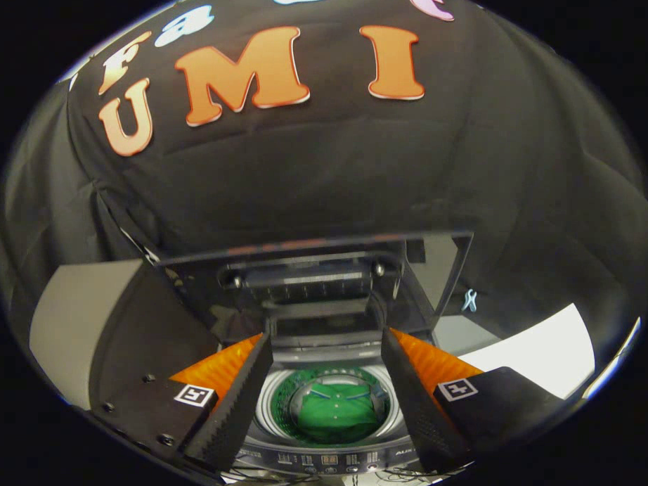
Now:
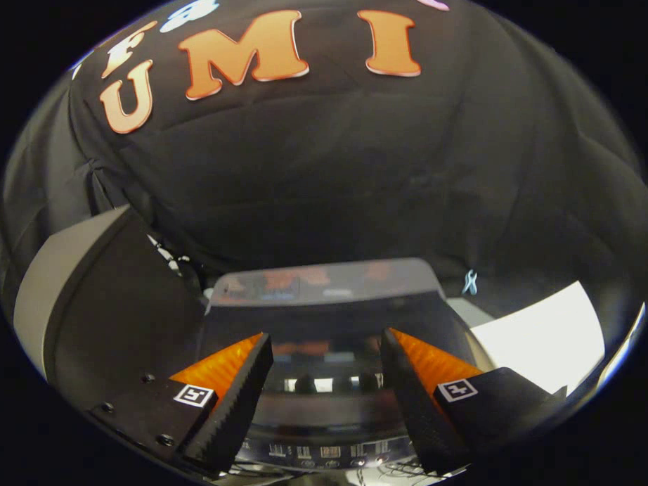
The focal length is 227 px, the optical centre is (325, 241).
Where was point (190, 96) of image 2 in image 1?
[190, 121]
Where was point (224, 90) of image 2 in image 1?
[224, 116]
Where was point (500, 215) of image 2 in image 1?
[500, 236]
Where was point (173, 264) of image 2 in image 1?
[179, 282]
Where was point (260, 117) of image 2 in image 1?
[262, 145]
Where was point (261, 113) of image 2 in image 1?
[262, 141]
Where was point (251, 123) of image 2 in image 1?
[254, 151]
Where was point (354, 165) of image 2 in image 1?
[356, 194]
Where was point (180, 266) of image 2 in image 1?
[185, 284]
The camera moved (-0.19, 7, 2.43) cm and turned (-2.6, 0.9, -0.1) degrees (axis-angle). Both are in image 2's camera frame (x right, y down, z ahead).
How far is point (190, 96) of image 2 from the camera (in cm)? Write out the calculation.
Same point in image 1: (190, 121)
Lens distortion: too large to triangulate
Depth ≈ 46.3 cm
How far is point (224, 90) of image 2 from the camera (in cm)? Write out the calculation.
Same point in image 1: (224, 116)
Lens distortion: too large to triangulate
Depth ≈ 47.7 cm
